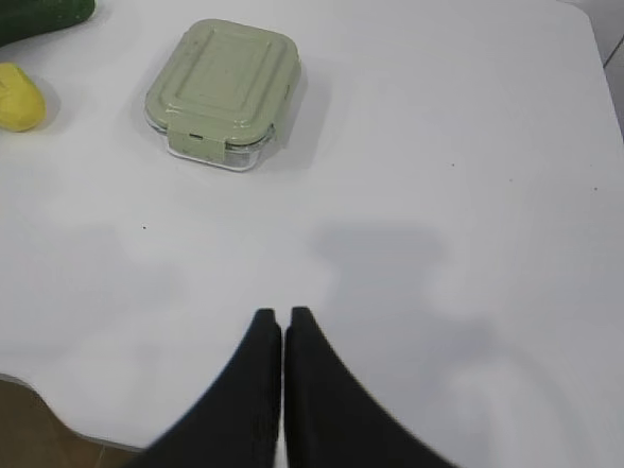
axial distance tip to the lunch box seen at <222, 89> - 33.0 cm
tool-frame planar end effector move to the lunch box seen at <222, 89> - 4.1 cm to the left, 0.7 cm up
